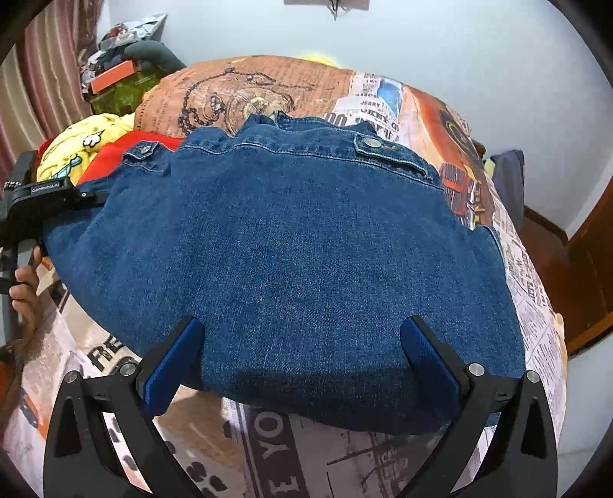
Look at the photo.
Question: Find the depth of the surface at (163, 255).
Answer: 5.0 inches

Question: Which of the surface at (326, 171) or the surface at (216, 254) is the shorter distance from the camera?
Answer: The surface at (216, 254)

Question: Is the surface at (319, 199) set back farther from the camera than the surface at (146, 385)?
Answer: Yes

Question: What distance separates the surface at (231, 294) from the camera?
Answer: 4.6 inches

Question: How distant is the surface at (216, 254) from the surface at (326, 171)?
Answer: 4.2 inches

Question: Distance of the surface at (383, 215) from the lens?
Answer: 5.9 inches

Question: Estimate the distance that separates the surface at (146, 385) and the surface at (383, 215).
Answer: 6.3 inches

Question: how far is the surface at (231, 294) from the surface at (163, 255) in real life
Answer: 2.1 inches

